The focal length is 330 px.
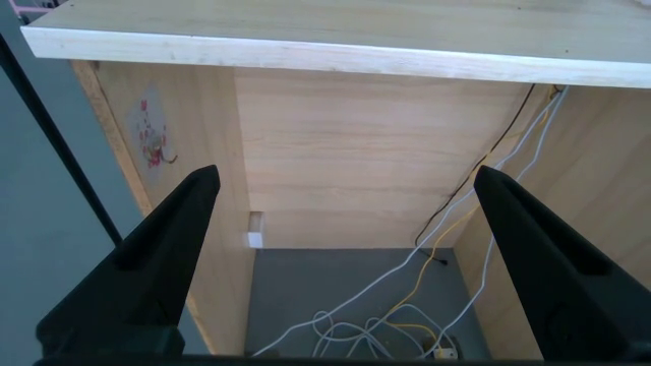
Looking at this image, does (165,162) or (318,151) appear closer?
(165,162)

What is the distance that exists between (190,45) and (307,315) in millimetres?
977

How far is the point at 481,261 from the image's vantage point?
1081 mm

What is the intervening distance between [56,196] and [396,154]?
1.208 m

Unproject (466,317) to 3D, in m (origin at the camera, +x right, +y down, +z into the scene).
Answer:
(0.459, 0.402, 1.108)

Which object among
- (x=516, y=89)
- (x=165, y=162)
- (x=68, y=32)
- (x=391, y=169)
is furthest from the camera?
(x=391, y=169)

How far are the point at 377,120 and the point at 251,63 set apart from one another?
25.55 inches

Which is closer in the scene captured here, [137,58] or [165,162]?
[137,58]

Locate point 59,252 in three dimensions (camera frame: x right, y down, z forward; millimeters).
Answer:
(-912, 194, 1145)

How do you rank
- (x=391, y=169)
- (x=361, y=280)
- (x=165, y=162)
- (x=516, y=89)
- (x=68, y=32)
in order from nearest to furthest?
(x=68, y=32)
(x=165, y=162)
(x=516, y=89)
(x=391, y=169)
(x=361, y=280)

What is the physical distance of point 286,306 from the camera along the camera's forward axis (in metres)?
1.073

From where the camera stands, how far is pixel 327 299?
3.601ft

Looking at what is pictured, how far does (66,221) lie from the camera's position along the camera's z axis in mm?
1182

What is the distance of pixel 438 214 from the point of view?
1116 millimetres

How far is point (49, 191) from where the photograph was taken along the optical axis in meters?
1.216

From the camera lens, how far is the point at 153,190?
34.4cm

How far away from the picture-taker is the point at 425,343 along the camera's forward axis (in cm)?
104.8

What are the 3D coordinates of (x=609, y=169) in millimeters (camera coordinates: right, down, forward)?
(568, -54, 674)

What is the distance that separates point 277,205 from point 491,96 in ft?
2.136

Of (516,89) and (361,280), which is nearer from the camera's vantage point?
(516,89)

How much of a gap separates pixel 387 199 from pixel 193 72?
722mm

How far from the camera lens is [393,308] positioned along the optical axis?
1.096 metres

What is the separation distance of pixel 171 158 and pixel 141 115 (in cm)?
8.1
